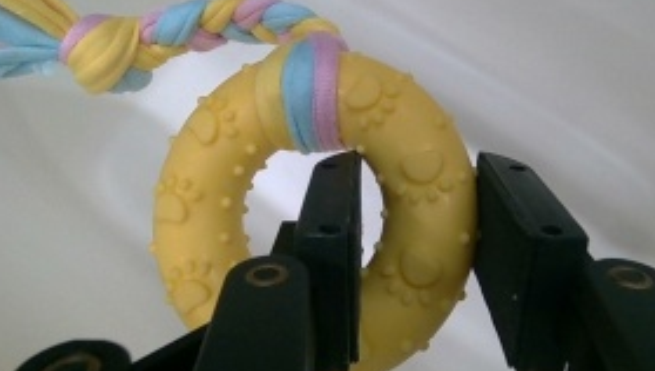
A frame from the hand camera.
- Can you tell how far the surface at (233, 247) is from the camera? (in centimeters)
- 10.0 centimetres.
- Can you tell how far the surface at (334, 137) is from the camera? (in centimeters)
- 9.7 centimetres.
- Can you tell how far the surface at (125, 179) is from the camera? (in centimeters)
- 25.2 centimetres.
